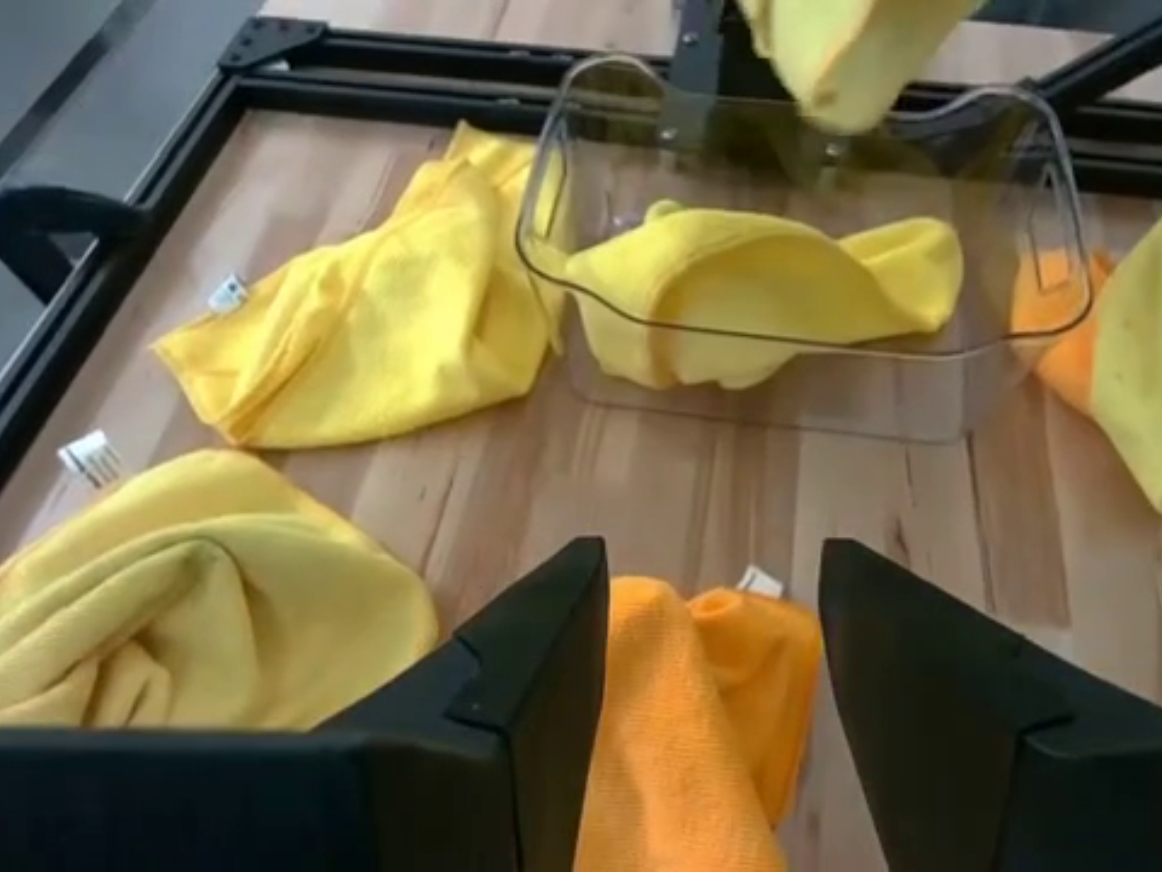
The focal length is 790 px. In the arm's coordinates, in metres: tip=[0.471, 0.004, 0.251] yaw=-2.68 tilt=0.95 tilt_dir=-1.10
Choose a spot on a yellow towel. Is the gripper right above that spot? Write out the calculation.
Yellow towel: pixel (202, 609)
Spot straight below the gripper: (695, 815)
Gap right in the image ~ -0.198 m
Gap up in the image ~ 0.078 m
Image right, in the arm's axes = (cos(yaw), sin(yaw)) = (cos(-2.68), sin(-2.68)) = (-0.895, -0.445)
Image up, in the arm's axes = (-sin(yaw), cos(yaw)) = (0.445, -0.895)
Move = gap right * image right + gap up * image up = -0.198 * (-0.895, -0.445) + 0.078 * (0.445, -0.895) = (0.212, 0.018) m
New position = tip + move = (0.471, 0.004) + (0.212, 0.018) = (0.683, 0.022) m
Distance to move = sqrt(0.212**2 + 0.018**2) = 0.213 m
Lined up (within 0.02 m)? 0.213 >= 0.02, so no
